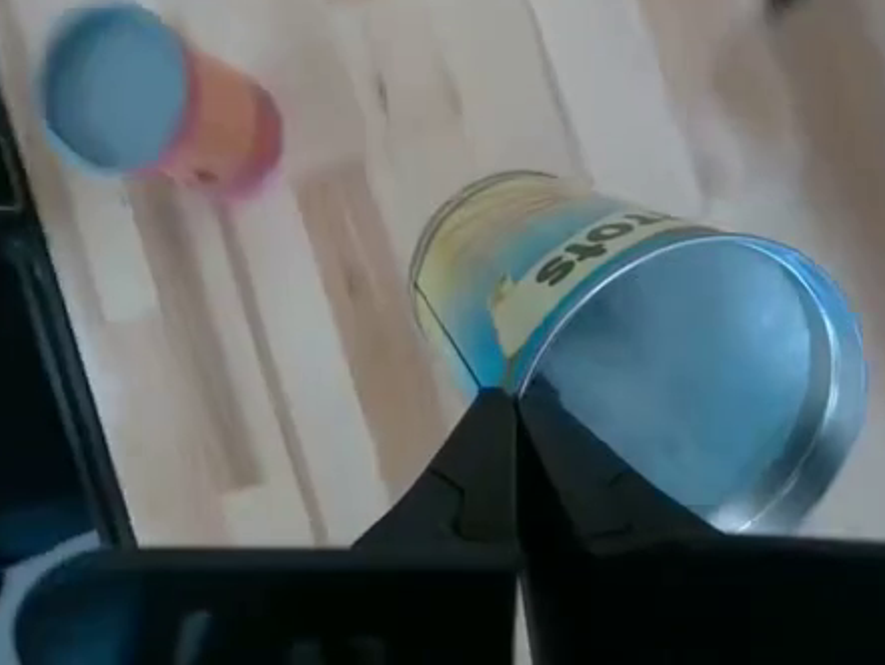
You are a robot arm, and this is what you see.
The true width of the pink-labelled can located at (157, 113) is 5.9 cm.
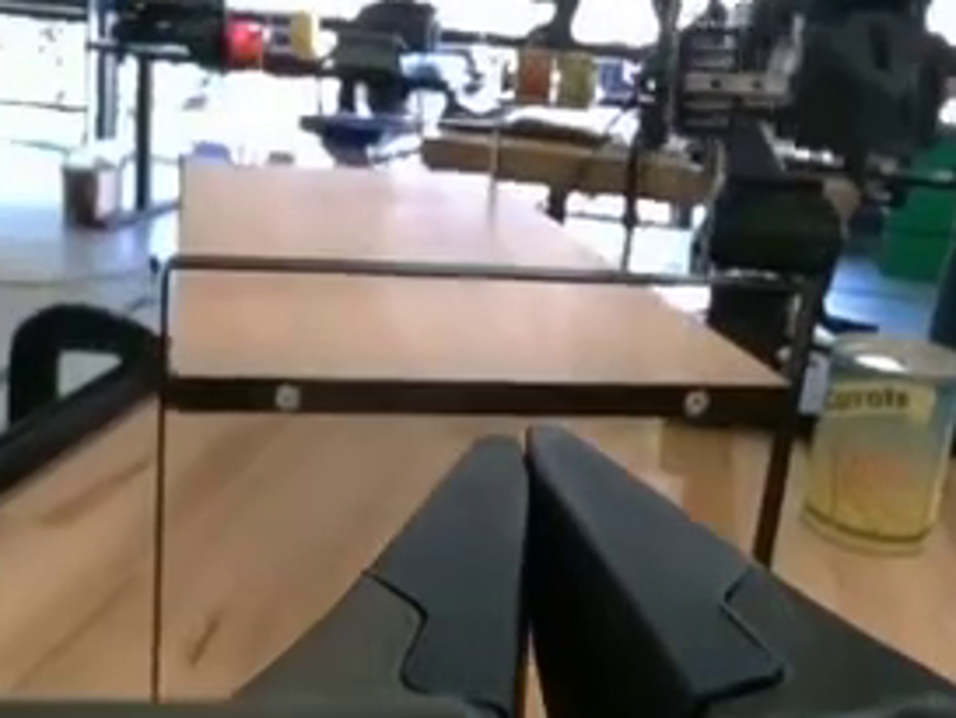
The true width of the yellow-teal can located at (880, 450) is 6.6 cm.
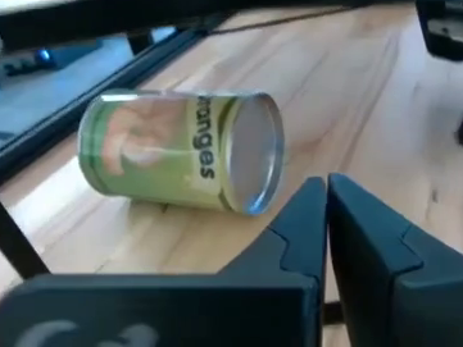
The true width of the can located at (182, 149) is 5.9 cm.
